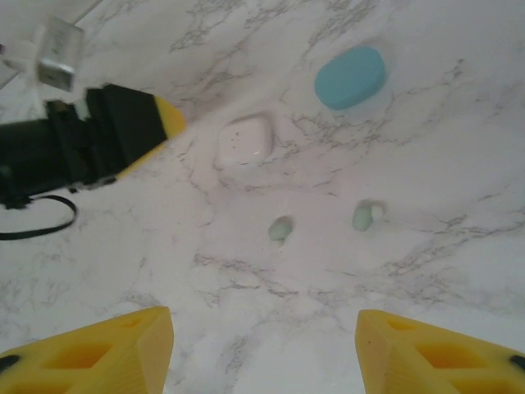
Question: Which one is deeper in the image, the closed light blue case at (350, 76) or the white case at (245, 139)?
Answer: The white case is further away.

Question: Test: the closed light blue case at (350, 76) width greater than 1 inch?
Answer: Yes.

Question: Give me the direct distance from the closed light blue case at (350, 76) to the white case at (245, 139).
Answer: Just about 4.4 inches.

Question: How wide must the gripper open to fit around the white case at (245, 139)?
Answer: It measures about 2.3 inches.

